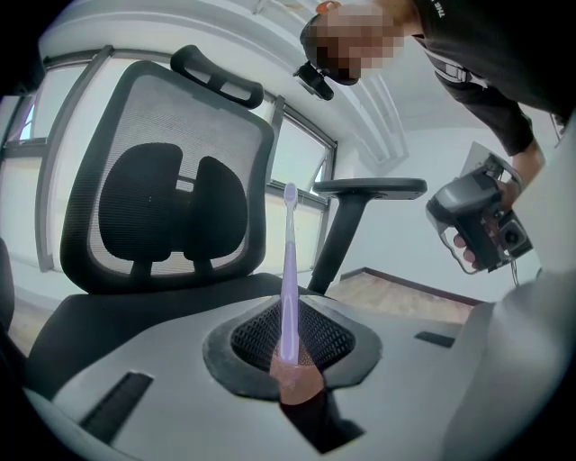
Compare pixel 404,203 with pixel 295,131: which one is closer to the camera?
Answer:
pixel 295,131
Could you estimate how far pixel 310,158 is from the camera? Report lengths in cm.
Answer:
149
How far do you reckon pixel 336,286 is from pixel 295,131? Report lengths in cm.
Answer:
185
What's the depth to pixel 336,286? Report lengths in cm.
Answer:
154
